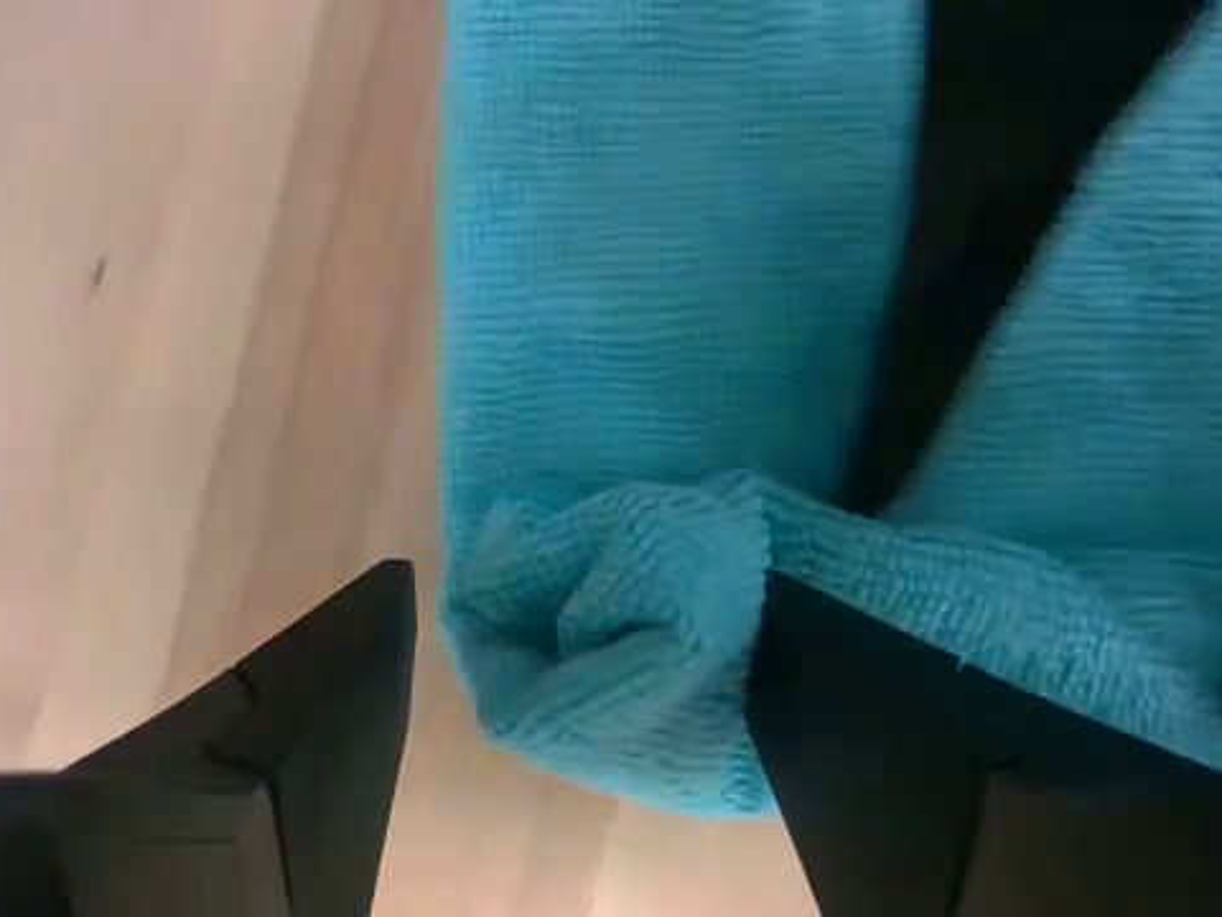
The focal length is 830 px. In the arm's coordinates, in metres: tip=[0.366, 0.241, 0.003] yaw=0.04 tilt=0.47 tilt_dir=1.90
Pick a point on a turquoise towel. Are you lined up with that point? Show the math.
Turquoise towel: at (1095, 548)
Where the gripper would land: (597, 602)
Gap right in the image ≈ 0.065 m
Gap up in the image ≈ 0.007 m
Image right, in the arm's axes = (cos(yaw), sin(yaw)) = (cos(0.04), sin(0.04)) = (0.999, 0.040)
Image up, in the arm's axes = (-sin(yaw), cos(yaw)) = (-0.040, 0.999)
Move = gap right · image right + gap up · image up = 0.065 · (0.999, 0.040) + 0.007 · (-0.040, 0.999) = (0.065, 0.010) m
Goal = tip + move = (0.366, 0.241) + (0.065, 0.010) = (0.431, 0.251) m
Length of the move = √(0.065² + 0.010²) = 0.066 m
Lined up (within 0.02 m)? 0.066 ≥ 0.02, so no
